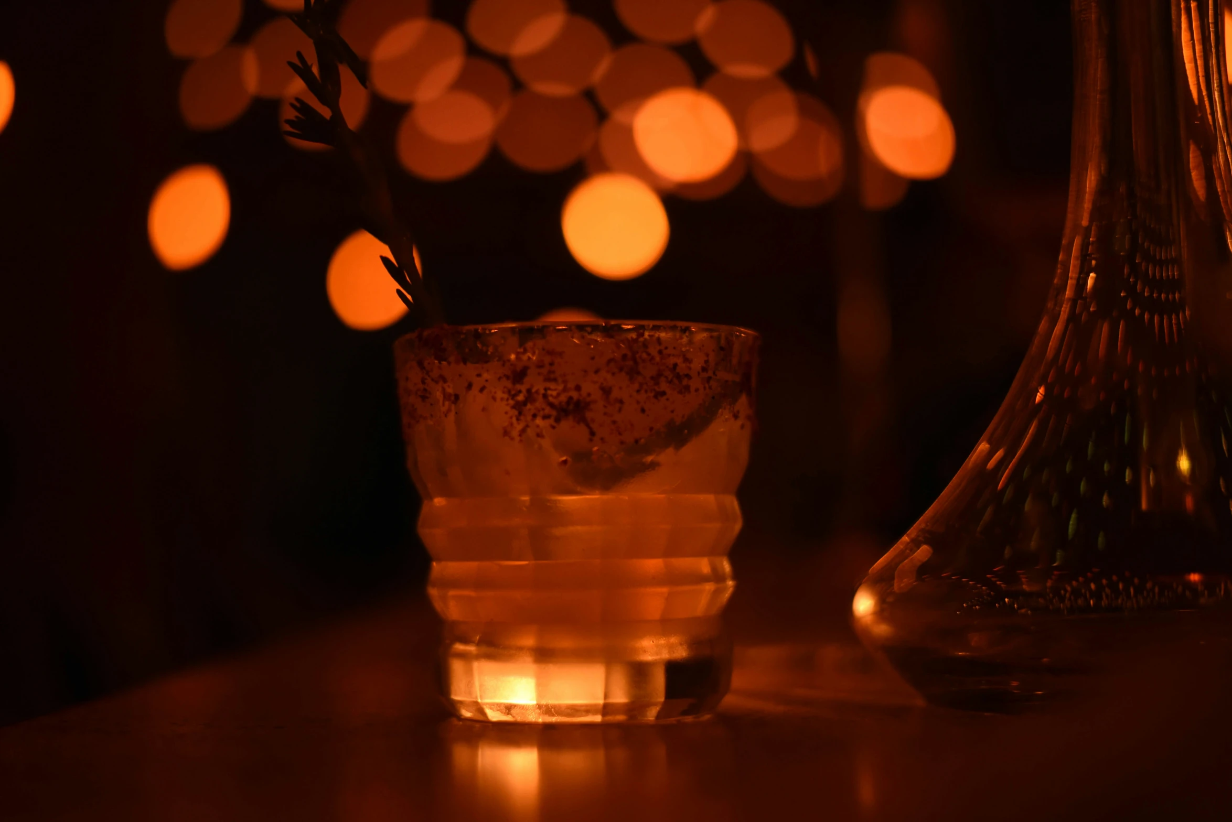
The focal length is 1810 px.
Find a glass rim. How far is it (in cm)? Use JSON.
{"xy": [593, 326], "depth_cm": 42.9}
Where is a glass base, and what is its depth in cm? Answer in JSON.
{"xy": [587, 670], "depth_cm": 42.6}
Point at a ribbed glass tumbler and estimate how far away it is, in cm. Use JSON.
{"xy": [580, 511], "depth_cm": 43.0}
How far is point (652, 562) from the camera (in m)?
0.433
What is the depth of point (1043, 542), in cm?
44.0
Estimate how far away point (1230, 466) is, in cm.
43.6
